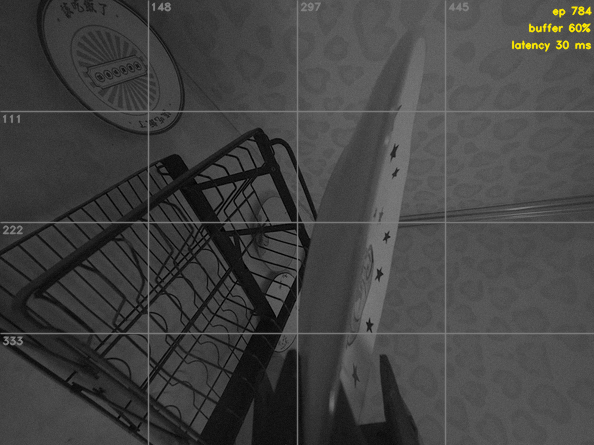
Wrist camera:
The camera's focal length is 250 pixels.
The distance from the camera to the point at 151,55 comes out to 18.1 inches.
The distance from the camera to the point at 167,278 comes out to 18.0 inches.
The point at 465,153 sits 23.9 inches from the camera.
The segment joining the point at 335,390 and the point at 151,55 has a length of 22.7 inches.
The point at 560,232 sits 25.8 inches from the camera.
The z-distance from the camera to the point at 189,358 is 18.9 inches.
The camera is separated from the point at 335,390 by 2.6 inches.
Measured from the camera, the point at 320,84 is 20.6 inches away.
